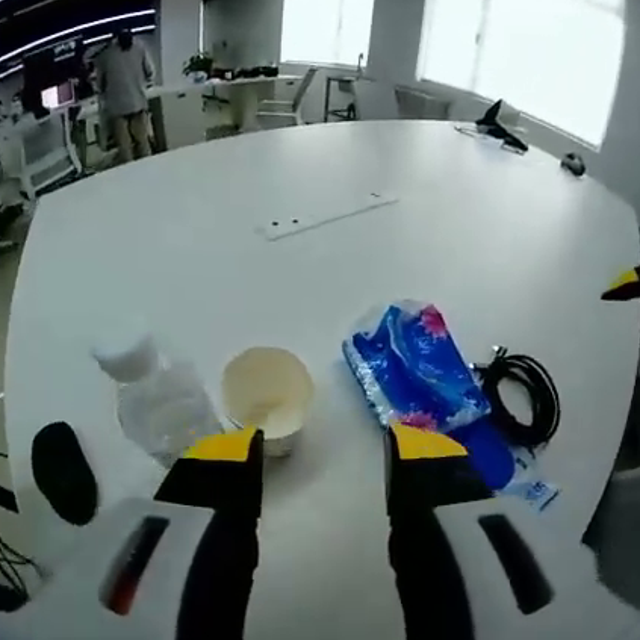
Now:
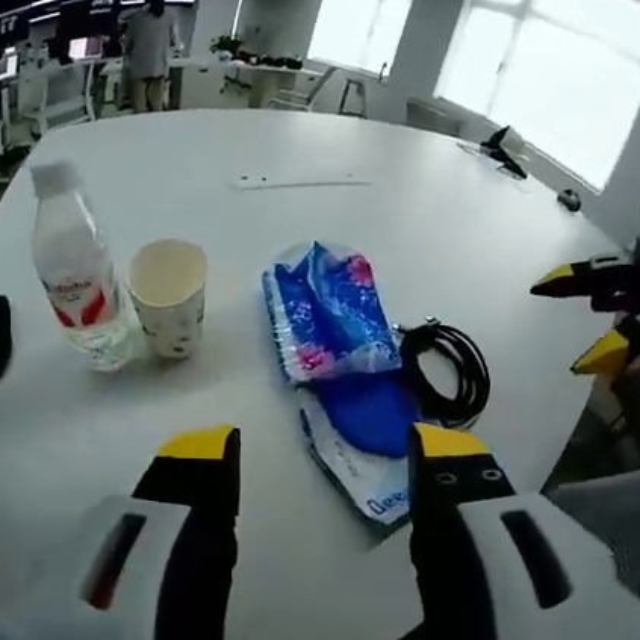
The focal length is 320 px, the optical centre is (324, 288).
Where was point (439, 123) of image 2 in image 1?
[429, 107]
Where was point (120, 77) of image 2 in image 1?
[99, 119]
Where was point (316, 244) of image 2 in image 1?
[392, 307]
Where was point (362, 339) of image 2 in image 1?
[460, 401]
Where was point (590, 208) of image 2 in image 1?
[595, 168]
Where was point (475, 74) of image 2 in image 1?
[454, 51]
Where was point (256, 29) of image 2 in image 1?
[223, 43]
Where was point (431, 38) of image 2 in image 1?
[402, 21]
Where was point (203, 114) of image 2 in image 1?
[199, 151]
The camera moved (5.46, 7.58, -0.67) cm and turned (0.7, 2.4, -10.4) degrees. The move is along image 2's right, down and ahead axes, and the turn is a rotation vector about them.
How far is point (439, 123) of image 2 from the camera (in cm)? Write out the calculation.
Same point in image 1: (429, 107)
Lens distortion: too large to triangulate
Estimated depth: about 225.4 cm
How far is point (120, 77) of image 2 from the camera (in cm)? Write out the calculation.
Same point in image 1: (99, 119)
Lens distortion: too large to triangulate
Estimated depth: about 190.1 cm
